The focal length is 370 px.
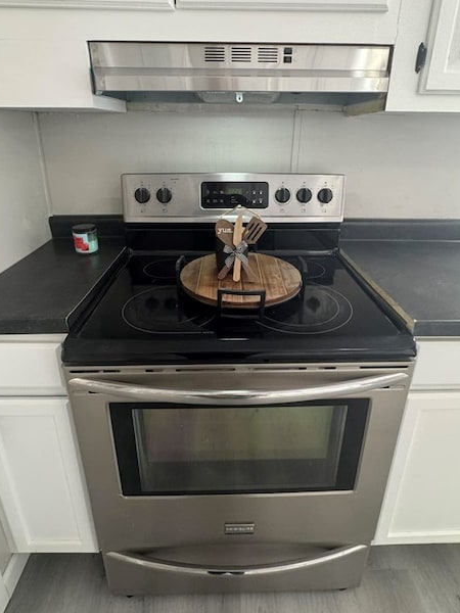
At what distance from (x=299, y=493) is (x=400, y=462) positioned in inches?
12.2

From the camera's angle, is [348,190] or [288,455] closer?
[288,455]

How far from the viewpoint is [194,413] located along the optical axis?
0.97m

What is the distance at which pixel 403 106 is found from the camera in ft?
3.23

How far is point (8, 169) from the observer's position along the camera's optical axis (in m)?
1.13

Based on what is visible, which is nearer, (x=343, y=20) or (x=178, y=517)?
(x=343, y=20)

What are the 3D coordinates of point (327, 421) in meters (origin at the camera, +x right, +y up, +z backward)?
(0.26, -0.29, -1.01)

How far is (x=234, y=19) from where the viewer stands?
2.83 feet

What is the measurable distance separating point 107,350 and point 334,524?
0.82 meters

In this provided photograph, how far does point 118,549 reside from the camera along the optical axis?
1.17 m

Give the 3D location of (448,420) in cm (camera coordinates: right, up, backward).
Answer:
(60, -31, -106)

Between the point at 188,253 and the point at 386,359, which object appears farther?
the point at 188,253

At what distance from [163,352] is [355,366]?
45 centimetres

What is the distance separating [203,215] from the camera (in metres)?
1.29

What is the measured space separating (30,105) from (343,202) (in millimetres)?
1043

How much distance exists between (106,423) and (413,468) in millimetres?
874

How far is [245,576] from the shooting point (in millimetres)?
1209

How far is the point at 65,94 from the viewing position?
0.93m

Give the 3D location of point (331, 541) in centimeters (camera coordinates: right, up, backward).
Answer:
(30, -68, -117)

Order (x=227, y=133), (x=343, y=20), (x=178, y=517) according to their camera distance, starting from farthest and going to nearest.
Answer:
(x=227, y=133)
(x=178, y=517)
(x=343, y=20)

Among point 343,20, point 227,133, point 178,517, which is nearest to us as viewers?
point 343,20

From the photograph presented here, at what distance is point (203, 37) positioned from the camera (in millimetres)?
877

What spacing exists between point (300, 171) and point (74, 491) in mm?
1299
